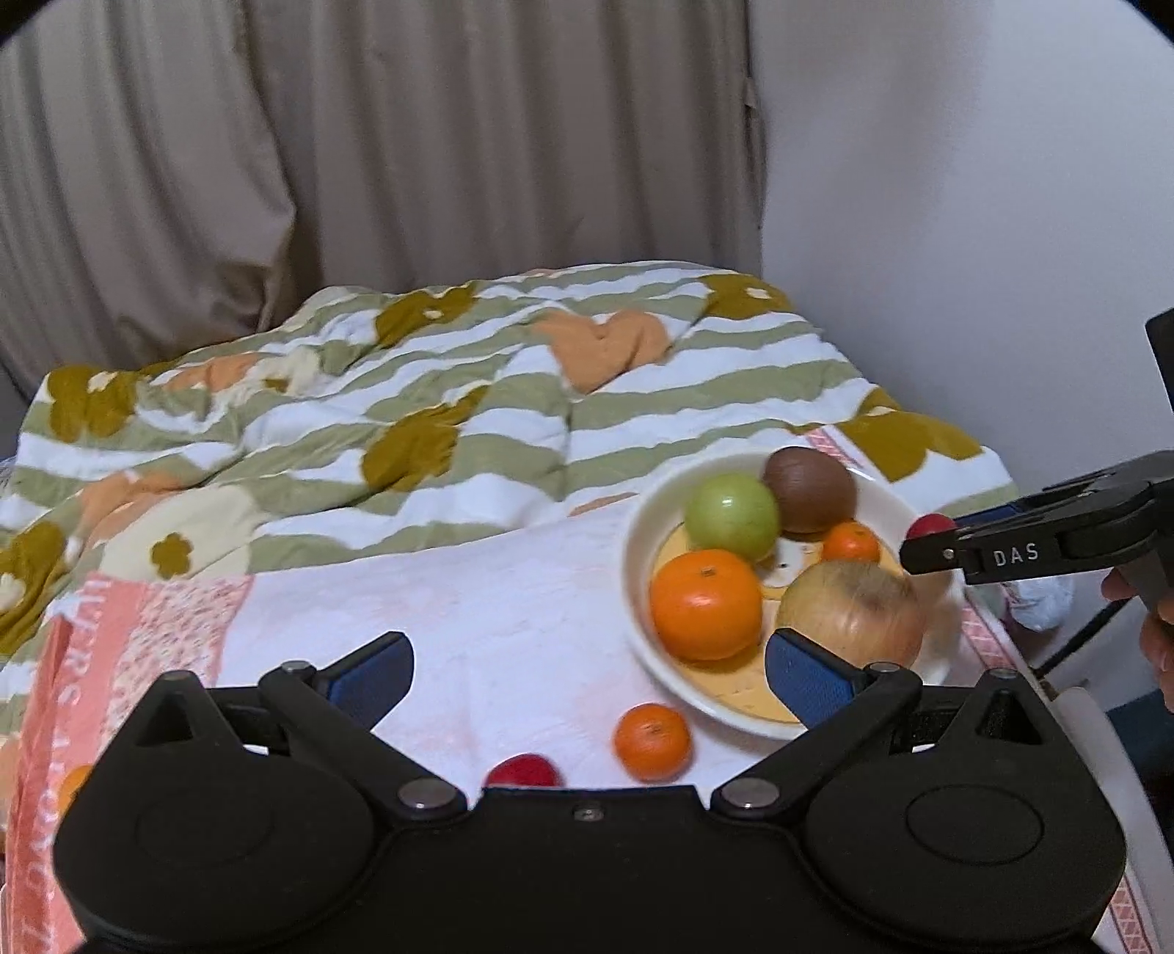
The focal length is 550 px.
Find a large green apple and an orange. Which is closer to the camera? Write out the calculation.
Large green apple: at (731, 511), depth ≈ 28.8 cm
Orange: at (703, 597), depth ≈ 25.2 cm
Compare the depths: 25.2 < 28.8
Closer to the camera: orange
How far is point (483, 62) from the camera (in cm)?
88.8
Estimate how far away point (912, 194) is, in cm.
68.8
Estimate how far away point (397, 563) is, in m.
0.360
